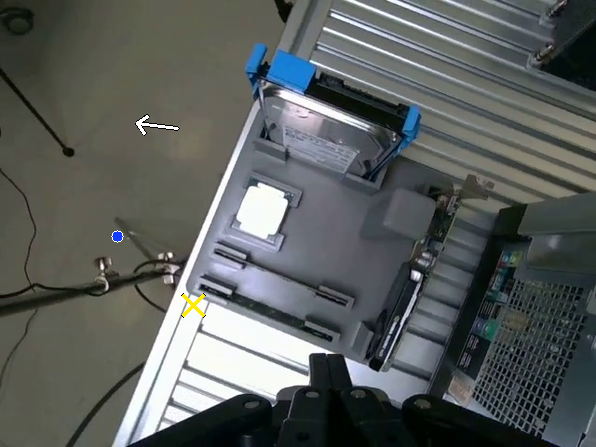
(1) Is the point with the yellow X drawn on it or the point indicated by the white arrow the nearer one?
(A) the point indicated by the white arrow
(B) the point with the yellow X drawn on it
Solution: (B) the point with the yellow X drawn on it
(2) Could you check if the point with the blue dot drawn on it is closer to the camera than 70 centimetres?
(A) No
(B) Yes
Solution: (A) No
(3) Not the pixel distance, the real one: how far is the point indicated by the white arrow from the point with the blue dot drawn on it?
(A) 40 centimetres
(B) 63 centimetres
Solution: (A) 40 centimetres
